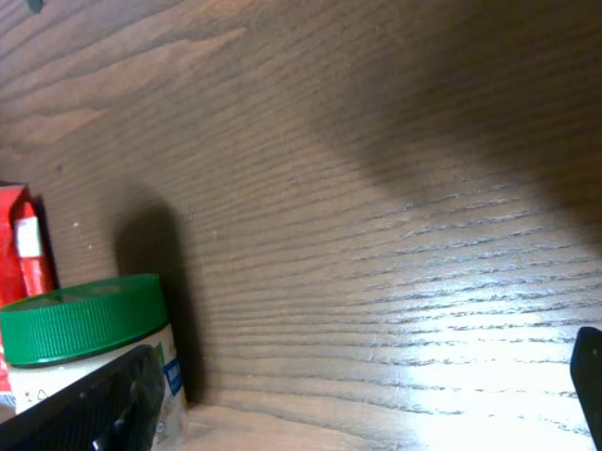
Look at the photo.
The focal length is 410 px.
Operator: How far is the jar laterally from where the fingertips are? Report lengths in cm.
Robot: In the left-right direction, the jar is displaced from the claw by 11.8 centimetres to the left.
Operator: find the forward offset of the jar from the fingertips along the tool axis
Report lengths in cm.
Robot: To be level with the jar, the gripper must still advance 6.1 centimetres.
